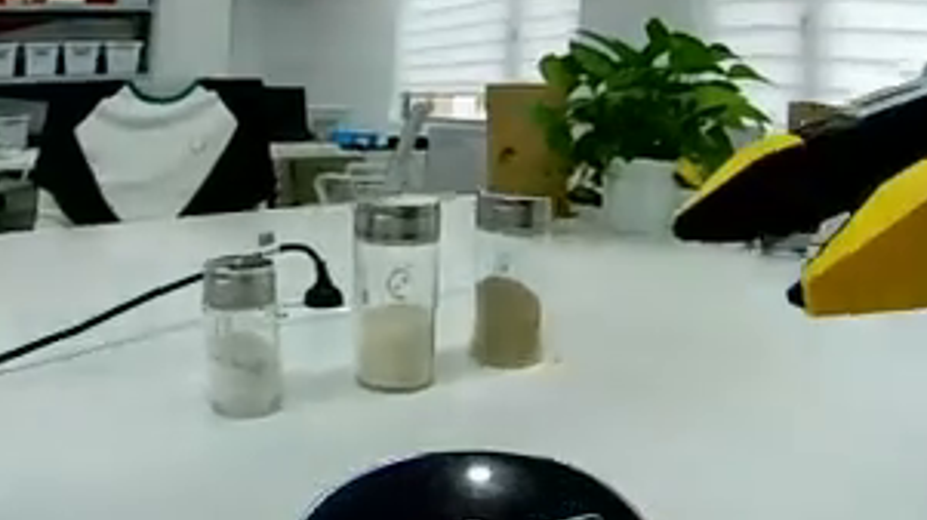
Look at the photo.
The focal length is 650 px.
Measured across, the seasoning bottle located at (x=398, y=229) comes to 51 millimeters.
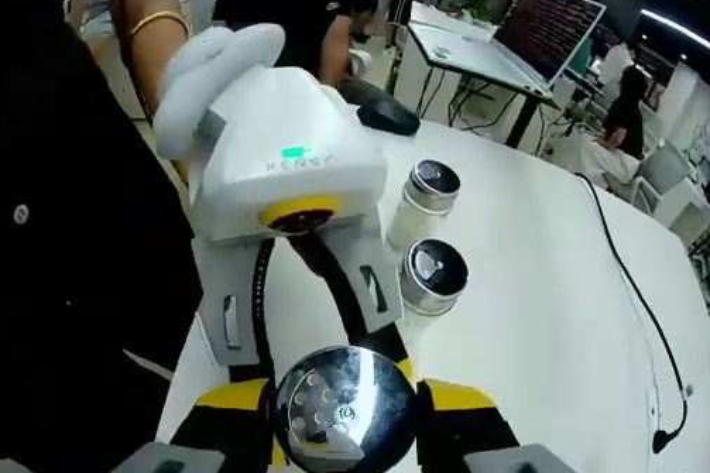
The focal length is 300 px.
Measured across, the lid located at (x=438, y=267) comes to 42 millimeters.
